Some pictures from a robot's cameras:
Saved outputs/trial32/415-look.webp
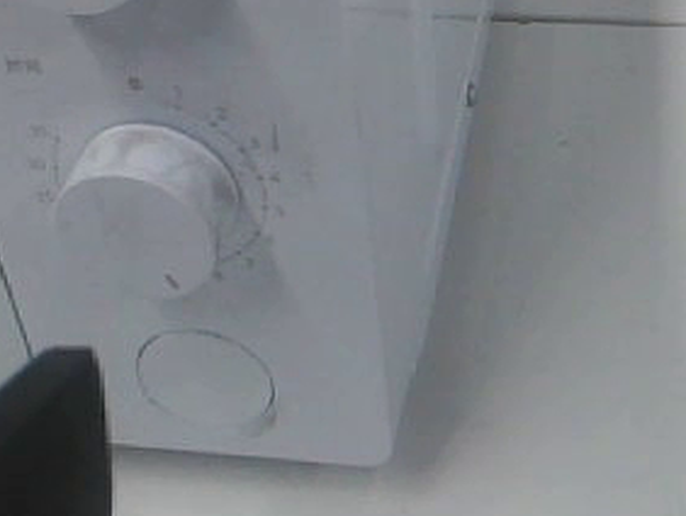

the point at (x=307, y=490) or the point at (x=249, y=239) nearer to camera point at (x=249, y=239)
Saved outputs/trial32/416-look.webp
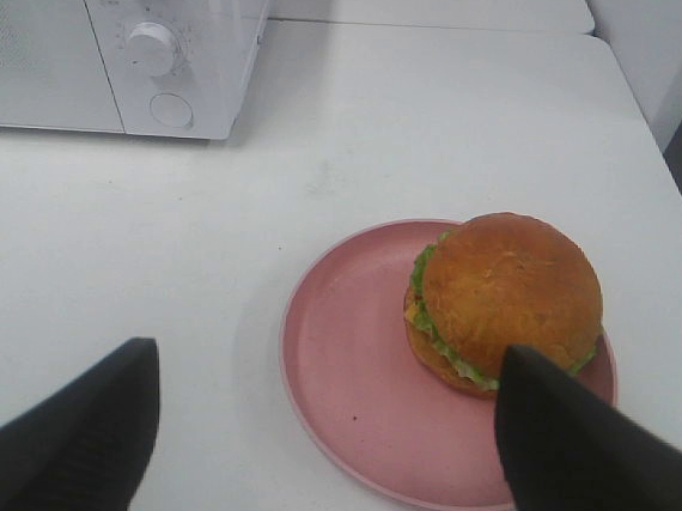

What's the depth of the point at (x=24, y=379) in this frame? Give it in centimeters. 38.9
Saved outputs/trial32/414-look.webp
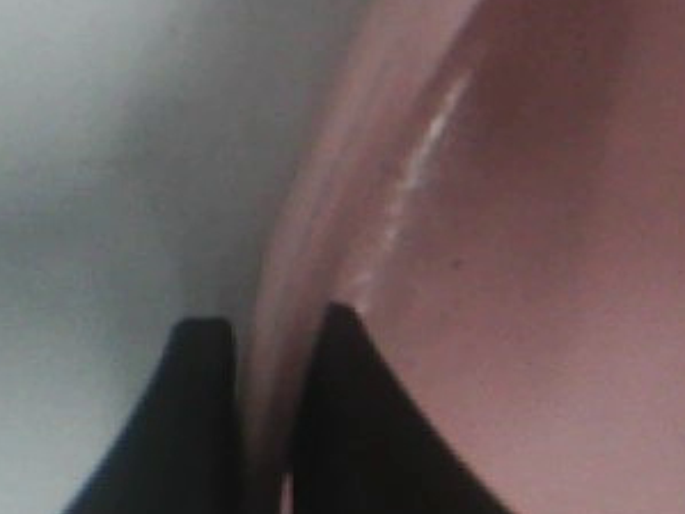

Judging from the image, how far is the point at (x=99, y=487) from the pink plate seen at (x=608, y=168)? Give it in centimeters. 6.1
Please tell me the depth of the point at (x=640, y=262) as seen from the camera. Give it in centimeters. 12.5
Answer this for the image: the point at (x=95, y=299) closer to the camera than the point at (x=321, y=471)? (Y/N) N
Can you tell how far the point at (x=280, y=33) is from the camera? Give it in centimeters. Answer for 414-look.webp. 11.3
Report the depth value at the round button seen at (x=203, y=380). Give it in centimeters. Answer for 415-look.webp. 31.4
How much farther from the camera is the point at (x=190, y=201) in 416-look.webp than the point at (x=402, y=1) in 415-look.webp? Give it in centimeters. 20.0
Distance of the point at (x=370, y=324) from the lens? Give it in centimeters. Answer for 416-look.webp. 41.1
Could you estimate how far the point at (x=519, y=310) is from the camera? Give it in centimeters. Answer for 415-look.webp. 38.0
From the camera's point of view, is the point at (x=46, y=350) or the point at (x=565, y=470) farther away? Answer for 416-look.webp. point at (x=46, y=350)
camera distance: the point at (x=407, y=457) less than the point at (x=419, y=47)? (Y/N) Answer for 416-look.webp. Y
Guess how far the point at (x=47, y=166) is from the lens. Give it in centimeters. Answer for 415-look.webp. 27.5
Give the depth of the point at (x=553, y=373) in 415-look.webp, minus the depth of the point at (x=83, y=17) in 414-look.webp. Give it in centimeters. 25.2
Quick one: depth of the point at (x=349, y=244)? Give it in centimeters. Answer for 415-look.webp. 27.7
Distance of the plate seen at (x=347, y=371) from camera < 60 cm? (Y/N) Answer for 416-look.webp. Y
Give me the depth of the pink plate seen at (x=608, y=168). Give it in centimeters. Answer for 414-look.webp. 11.8
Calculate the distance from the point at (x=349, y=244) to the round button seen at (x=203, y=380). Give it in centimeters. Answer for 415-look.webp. 6.1
